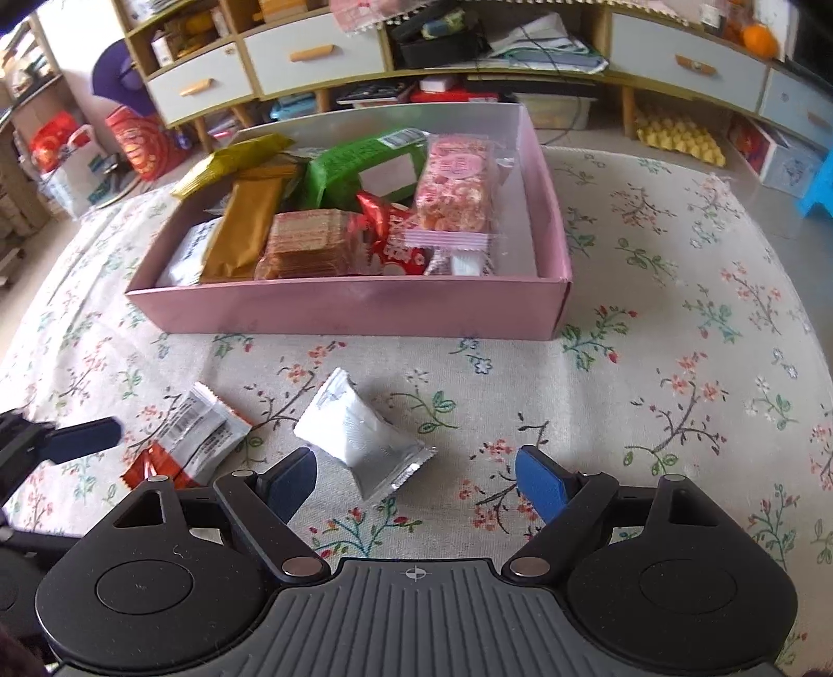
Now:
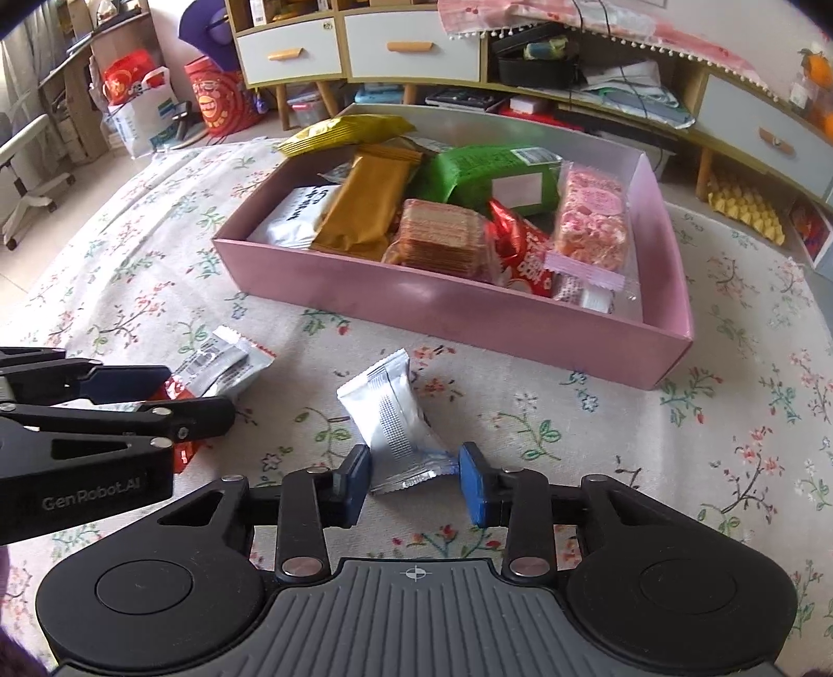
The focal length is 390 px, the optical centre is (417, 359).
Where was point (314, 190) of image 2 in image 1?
[204, 226]
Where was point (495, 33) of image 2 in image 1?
[391, 21]
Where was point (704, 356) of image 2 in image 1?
[611, 293]
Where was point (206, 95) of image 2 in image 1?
[131, 143]
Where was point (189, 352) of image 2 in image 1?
[130, 397]
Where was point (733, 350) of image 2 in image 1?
[648, 279]
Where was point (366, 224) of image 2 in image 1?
[243, 248]
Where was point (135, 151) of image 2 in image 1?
[75, 212]
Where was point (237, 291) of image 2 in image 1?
[160, 333]
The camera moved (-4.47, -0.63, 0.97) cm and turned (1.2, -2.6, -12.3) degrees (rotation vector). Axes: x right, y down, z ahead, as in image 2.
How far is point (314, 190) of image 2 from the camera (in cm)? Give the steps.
Match in image 1: (204, 226)
Lens distortion: too large to triangulate
Depth by eye ≈ 21.0 cm
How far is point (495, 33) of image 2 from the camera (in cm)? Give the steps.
Match in image 1: (391, 21)
Lens distortion: too large to triangulate
Depth by eye ≈ 64.3 cm
